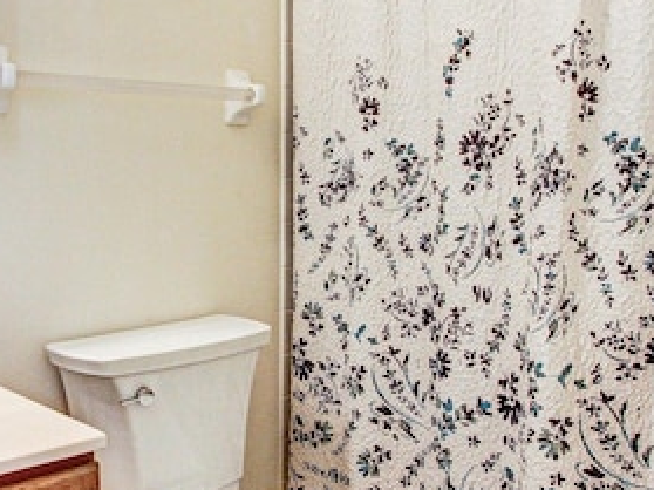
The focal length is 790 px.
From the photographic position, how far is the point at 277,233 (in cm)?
195

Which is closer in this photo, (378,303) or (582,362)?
(582,362)

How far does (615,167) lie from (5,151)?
3.52 ft

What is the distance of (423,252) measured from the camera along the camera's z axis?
170 cm

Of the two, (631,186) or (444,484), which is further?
(444,484)

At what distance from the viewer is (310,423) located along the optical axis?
192 centimetres

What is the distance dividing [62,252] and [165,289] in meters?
0.27

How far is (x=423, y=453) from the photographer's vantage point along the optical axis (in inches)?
68.2

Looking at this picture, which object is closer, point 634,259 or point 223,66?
point 634,259

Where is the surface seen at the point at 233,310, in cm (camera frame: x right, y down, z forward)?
(-22, 15, 184)

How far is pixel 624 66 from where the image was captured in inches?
56.4

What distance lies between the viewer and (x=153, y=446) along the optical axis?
1.44m

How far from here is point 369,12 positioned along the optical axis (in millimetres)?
1740

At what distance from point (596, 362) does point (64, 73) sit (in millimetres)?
1097

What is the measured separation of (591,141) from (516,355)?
1.36ft

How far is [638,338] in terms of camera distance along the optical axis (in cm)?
146

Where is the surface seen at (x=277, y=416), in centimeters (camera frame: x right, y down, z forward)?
(-13, 43, 199)

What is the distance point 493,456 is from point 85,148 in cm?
100

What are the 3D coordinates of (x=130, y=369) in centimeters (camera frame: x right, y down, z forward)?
(-35, 22, 137)

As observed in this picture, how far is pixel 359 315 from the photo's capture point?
180 centimetres

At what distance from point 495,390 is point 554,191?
1.34ft
